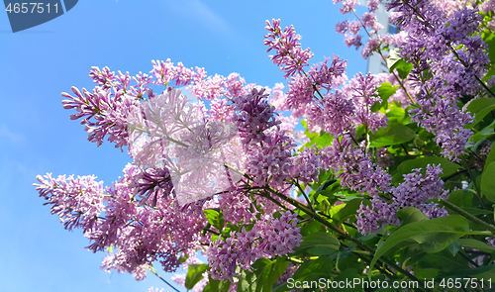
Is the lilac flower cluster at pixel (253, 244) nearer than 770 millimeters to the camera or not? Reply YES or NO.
YES
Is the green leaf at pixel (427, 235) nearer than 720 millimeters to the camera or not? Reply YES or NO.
YES
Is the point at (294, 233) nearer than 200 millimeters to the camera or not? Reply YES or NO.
NO
